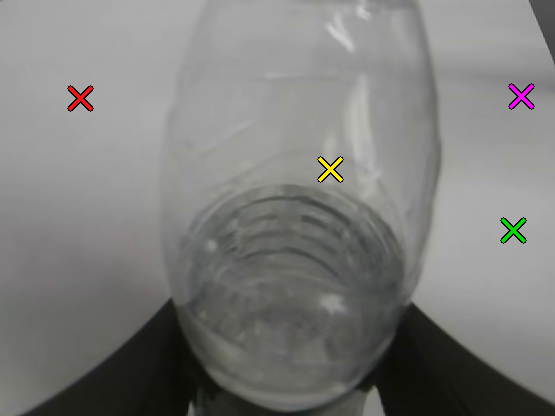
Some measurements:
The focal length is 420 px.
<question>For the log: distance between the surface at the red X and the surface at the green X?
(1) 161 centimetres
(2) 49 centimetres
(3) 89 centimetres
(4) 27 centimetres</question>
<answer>(4) 27 centimetres</answer>
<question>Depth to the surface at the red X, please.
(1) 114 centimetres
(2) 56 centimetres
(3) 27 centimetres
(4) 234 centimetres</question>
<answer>(3) 27 centimetres</answer>
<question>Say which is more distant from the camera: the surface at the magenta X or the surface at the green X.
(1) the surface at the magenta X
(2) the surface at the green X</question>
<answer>(1) the surface at the magenta X</answer>
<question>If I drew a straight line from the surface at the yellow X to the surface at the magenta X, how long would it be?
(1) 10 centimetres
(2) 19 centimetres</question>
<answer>(2) 19 centimetres</answer>
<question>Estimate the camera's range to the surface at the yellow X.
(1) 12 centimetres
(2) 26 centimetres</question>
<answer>(2) 26 centimetres</answer>
